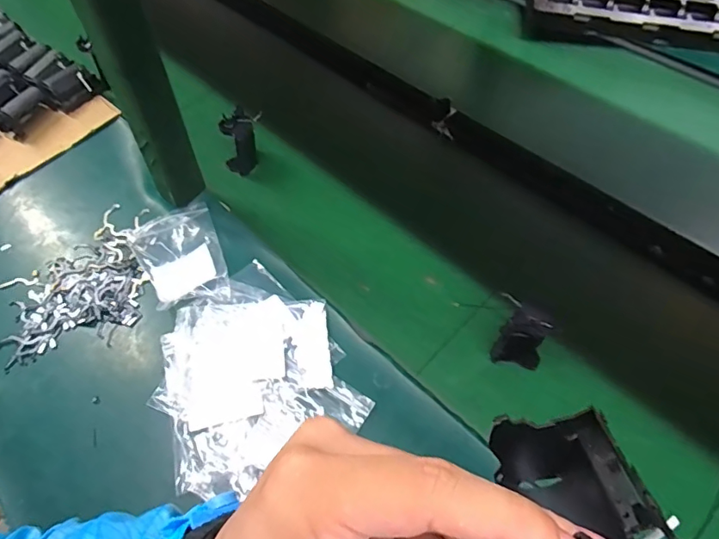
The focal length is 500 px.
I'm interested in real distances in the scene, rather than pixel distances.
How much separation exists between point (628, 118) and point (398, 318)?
1.664ft

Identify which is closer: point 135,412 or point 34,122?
point 135,412

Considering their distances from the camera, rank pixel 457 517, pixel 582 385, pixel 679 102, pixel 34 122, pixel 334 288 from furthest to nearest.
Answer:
pixel 679 102
pixel 34 122
pixel 334 288
pixel 582 385
pixel 457 517

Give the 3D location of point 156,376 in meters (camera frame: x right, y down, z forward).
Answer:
(-0.200, 0.105, 0.470)

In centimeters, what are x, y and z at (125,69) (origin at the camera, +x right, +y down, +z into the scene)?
(-20.6, -17.5, 42.0)

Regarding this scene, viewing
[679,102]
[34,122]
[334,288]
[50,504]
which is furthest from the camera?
[679,102]

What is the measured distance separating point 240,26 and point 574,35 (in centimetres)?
55.4

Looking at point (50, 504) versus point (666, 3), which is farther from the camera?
point (666, 3)

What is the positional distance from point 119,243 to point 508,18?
2.365 feet

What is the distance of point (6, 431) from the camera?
0.443 metres

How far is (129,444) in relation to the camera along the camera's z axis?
43.6cm

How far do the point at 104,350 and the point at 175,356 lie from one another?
0.268ft

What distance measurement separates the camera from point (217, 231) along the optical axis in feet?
1.840

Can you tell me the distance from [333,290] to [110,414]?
0.825 ft

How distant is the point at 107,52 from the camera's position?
40.4 centimetres

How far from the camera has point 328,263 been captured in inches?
22.27

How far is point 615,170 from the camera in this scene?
2.608 ft

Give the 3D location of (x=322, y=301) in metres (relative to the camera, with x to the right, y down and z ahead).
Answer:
(-0.040, 0.034, 0.516)

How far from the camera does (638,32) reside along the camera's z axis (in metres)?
0.785

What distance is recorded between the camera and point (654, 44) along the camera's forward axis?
790mm

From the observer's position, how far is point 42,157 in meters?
0.625

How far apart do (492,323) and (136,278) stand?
382 mm

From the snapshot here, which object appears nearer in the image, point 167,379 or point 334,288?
point 167,379
